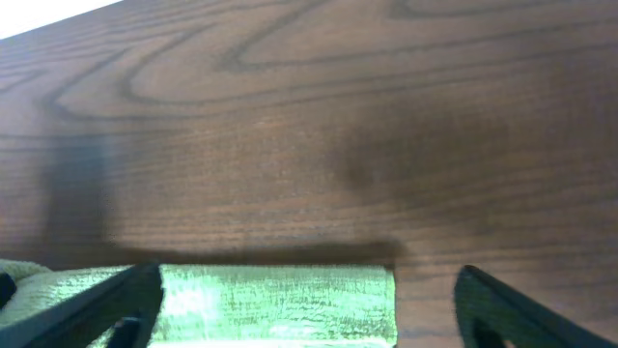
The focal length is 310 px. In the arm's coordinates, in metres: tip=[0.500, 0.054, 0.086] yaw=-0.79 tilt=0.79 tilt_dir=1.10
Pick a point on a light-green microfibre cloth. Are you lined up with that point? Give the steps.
Light-green microfibre cloth: at (307, 304)
Where the gripper would land, going straight down: (351, 281)
Offset right in the image ~ -0.024 m
Offset up in the image ~ -0.011 m
Image right, in the arm's axes = (cos(yaw), sin(yaw)) = (cos(-0.79), sin(-0.79)) = (0.704, -0.710)
Image up, in the arm's axes = (-sin(yaw), cos(yaw)) = (0.710, 0.704)
Move = offset right * image right + offset up * image up = -0.024 * (0.704, -0.710) + (-0.011) * (0.710, 0.704) = (-0.025, 0.009) m
Goal = tip + move = (0.500, 0.054) + (-0.025, 0.009) = (0.475, 0.063) m
Length of the move = sqrt((-0.025)**2 + 0.009**2) = 0.027 m
Lined up (within 0.02 m)? 0.027 >= 0.02, so no
